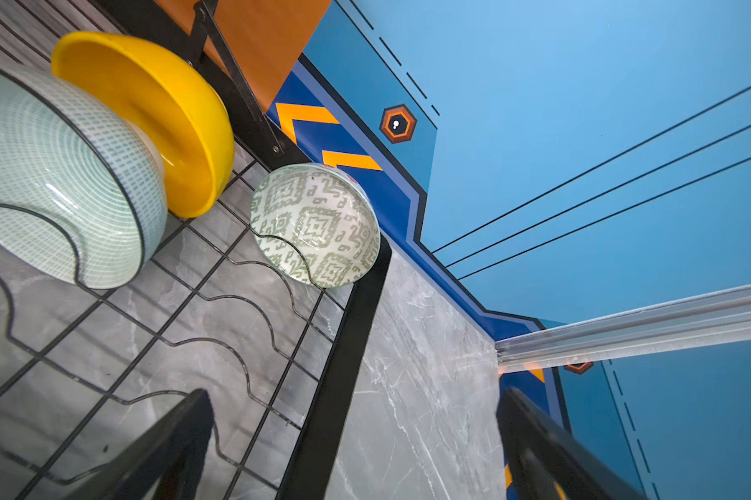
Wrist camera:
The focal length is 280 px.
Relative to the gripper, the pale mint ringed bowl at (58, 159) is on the left.
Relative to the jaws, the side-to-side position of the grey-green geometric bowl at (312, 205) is 4.5 centimetres left.
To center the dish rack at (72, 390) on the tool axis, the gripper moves 16.6 centimetres left and 5.9 centimetres down.
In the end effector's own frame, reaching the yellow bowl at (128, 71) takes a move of 14.5 centimetres left, 9.8 centimetres up and 14.6 centimetres forward.
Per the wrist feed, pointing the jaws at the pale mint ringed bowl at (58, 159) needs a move up.
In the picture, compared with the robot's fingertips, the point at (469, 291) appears higher.
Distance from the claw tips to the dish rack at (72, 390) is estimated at 18.3 centimetres.
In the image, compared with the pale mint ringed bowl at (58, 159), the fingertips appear lower.
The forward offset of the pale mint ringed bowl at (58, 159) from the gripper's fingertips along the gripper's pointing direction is 11.4 centimetres.
